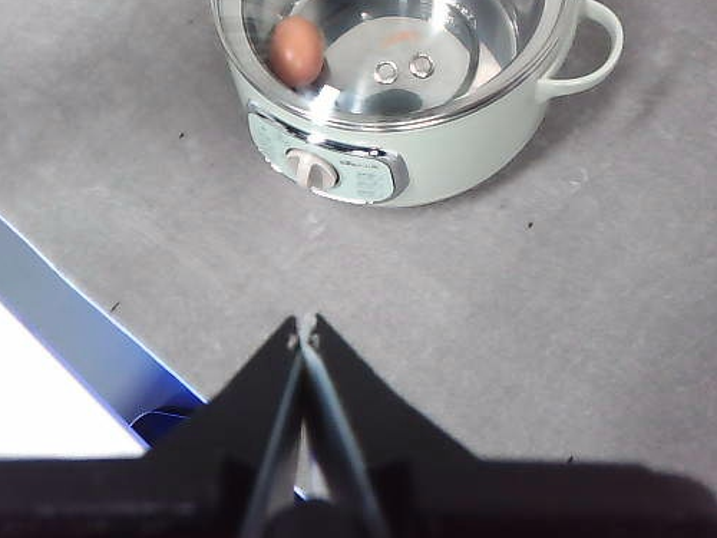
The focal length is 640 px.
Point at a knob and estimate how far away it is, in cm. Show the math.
Pixel: (314, 174)
Opposite edges: (287, 160), (336, 184)
Span in pixels = sqrt((336 - 287)^2 + (184 - 160)^2) = 55 px
Actual span ≈ 3.7 cm
Depth = focal length * actual span / span in pixels = 640 * 3.7 / 55 = 43.1 cm
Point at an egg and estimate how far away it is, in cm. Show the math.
Pixel: (296, 48)
Opposite edges: (270, 51), (323, 51)
Span in pixels = 323 - 270 = 53 px
Actual span ≈ 4.0 cm
Depth = focal length * actual span / span in pixels = 640 * 4.0 / 53 = 48.3 cm
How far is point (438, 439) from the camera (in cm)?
8.5
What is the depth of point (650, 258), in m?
0.467
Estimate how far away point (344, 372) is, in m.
0.103
